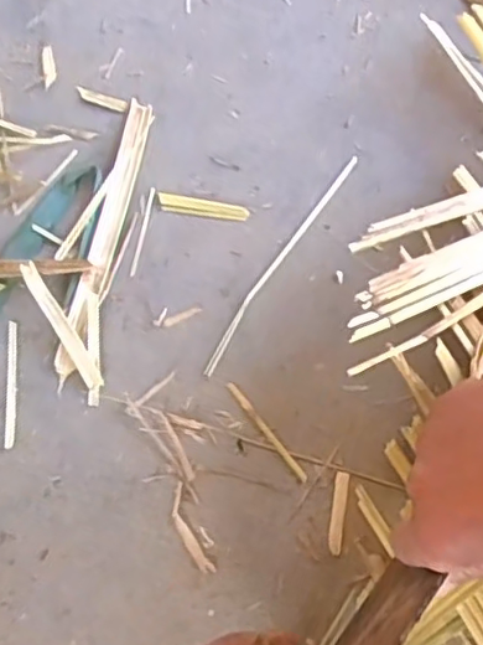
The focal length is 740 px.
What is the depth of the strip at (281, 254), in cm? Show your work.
Opposite edges: (350, 158), (203, 374)
Physical size ≈ 20.0 cm
Size in pixels = √((350 − 203)² + (374 − 158)²) = 261 px
Depth = focal length × physical size ÷ size in pixels = 740 × 20.0 ÷ 261 = 56.7 cm
